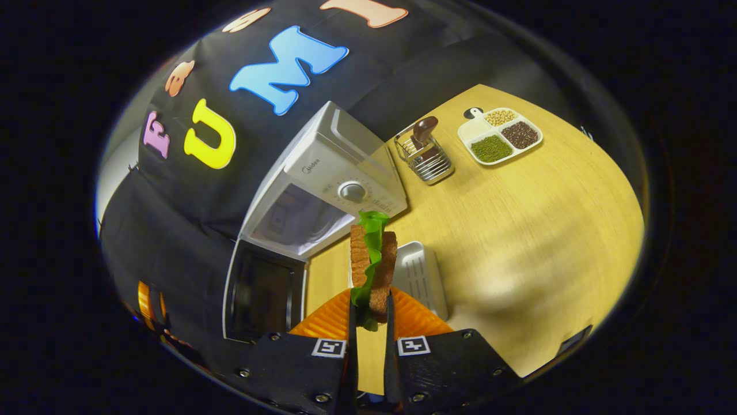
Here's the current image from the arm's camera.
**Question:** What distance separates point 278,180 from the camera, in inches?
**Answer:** about 11.2 in

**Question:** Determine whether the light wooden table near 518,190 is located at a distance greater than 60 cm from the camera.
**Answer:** no

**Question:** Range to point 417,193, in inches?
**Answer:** about 15.3 in

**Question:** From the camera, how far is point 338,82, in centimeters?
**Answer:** about 42.1 cm

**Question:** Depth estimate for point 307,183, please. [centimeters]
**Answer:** about 27.3 cm

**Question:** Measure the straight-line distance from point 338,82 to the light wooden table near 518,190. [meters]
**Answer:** about 0.561 m

